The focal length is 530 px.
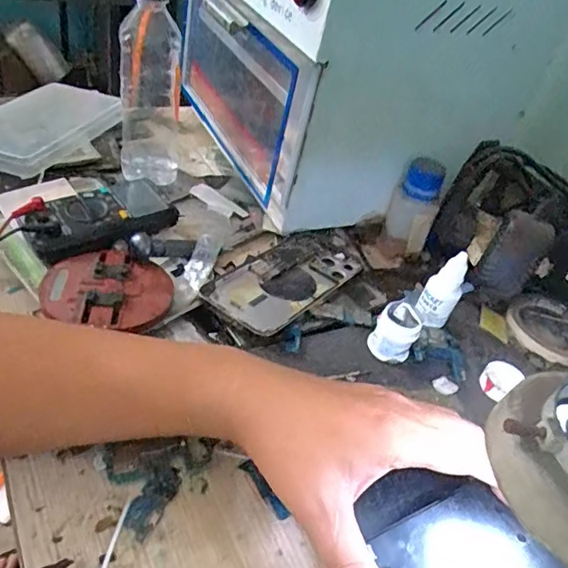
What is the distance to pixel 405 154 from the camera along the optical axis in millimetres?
528

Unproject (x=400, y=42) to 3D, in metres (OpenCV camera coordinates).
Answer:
(0.096, -0.200, 0.437)

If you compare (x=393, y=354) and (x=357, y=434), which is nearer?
(x=357, y=434)

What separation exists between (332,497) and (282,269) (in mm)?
235

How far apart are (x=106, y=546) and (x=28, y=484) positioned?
64mm

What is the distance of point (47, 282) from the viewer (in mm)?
401

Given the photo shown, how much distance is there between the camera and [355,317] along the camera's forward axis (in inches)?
17.71

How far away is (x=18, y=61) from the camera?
6.514ft

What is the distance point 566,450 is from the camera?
0.21 m

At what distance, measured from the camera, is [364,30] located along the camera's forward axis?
41.3 cm

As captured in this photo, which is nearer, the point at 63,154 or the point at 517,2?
the point at 517,2

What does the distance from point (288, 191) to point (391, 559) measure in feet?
1.05

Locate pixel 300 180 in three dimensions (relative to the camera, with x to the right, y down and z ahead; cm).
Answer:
(1.5, -9.7, 49.5)

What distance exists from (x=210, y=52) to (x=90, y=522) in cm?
45.8

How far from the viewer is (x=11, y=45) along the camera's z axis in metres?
1.87

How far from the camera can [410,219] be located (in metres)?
0.54

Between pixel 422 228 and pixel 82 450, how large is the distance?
38.0 cm

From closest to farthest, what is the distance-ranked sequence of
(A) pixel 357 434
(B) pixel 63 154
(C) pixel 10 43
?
(A) pixel 357 434
(B) pixel 63 154
(C) pixel 10 43

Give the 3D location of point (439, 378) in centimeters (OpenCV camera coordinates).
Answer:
(12.2, 7.4, 41.4)

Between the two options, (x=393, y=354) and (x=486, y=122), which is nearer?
(x=393, y=354)

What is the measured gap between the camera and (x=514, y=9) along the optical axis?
0.47m

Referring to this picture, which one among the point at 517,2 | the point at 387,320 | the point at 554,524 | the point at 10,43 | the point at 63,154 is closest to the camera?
the point at 554,524

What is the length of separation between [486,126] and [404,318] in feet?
0.86
